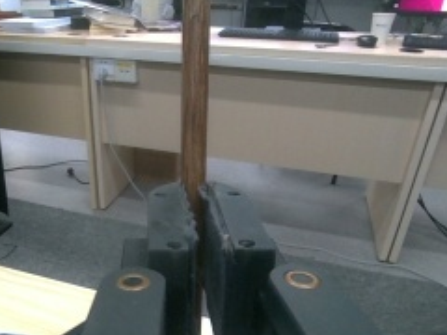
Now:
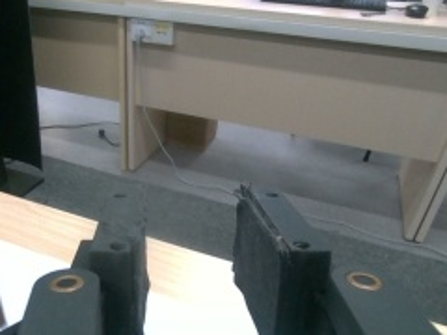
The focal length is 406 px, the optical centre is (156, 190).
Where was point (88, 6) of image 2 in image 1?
[50, 48]
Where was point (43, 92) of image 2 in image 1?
[7, 134]
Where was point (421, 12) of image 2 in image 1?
[371, 41]
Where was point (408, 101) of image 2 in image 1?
[369, 126]
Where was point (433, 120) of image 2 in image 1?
[393, 143]
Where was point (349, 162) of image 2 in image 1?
[318, 186]
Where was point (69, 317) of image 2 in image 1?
on the gripper
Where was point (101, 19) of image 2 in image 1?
[64, 60]
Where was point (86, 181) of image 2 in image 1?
[56, 223]
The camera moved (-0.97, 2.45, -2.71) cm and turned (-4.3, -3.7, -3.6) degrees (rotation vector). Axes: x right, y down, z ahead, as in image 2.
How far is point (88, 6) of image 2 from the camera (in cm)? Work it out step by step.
Same point in image 1: (50, 48)
Lens distortion: small
Without the rotation = (50, 48) rotated by (4.3, 3.7, 3.6) degrees = (85, 9)
Disparity in x = 85 − 88 = -3 px, too small to triangulate
Depth ≈ 157.0 cm
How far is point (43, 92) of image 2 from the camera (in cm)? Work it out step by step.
Same point in image 1: (7, 134)
Lens distortion: small
Without the rotation = (7, 134) rotated by (4.3, 3.7, 3.6) degrees = (39, 96)
Disparity in x = 39 − 43 = -4 px, too small to triangulate
Depth ≈ 281.2 cm
